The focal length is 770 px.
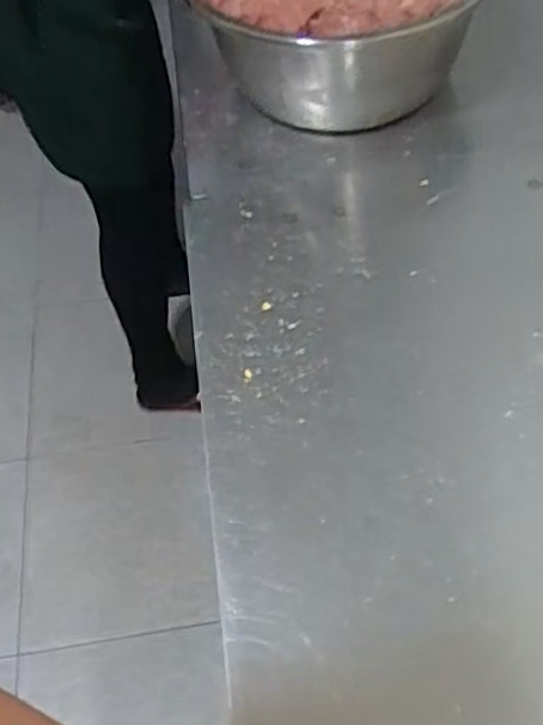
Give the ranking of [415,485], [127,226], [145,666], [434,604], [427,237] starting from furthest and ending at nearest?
[127,226] > [145,666] > [427,237] > [415,485] > [434,604]

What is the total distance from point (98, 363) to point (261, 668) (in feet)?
3.994

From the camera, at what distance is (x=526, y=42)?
786 mm

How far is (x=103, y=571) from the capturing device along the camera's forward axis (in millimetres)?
1371

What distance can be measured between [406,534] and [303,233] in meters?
0.288

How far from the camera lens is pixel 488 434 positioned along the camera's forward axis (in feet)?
1.803

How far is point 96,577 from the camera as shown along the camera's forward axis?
1364 millimetres

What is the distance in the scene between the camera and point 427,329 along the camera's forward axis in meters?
0.611

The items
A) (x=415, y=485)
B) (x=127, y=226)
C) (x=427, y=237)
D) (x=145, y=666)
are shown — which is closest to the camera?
(x=415, y=485)

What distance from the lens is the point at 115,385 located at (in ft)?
5.137

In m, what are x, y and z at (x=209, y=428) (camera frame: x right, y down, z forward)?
(-0.046, 0.051, 0.582)

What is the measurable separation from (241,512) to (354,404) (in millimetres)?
120

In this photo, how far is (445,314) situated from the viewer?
61.9cm

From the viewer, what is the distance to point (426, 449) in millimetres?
549

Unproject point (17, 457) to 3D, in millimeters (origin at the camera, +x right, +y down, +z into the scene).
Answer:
(-498, 190, 1532)

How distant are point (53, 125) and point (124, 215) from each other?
0.190m

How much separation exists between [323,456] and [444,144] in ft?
1.121

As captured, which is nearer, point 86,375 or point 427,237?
point 427,237

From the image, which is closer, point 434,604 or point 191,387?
point 434,604

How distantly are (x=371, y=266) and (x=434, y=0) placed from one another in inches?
9.55

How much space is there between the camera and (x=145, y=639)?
4.178 feet

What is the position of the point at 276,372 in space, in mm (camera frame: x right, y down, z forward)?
(5, 9, 605)
